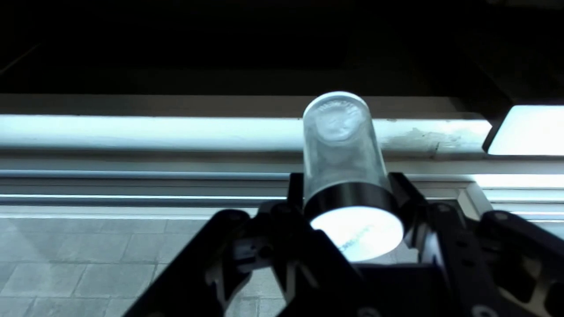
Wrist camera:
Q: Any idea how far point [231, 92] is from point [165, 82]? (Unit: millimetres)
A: 105 millimetres
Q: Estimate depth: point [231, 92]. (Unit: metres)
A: 0.478 metres
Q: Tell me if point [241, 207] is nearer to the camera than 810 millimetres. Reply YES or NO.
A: YES
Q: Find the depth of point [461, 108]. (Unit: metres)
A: 0.386 metres
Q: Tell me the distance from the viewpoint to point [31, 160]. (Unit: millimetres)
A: 403 millimetres
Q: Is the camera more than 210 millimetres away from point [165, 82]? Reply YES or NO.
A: YES
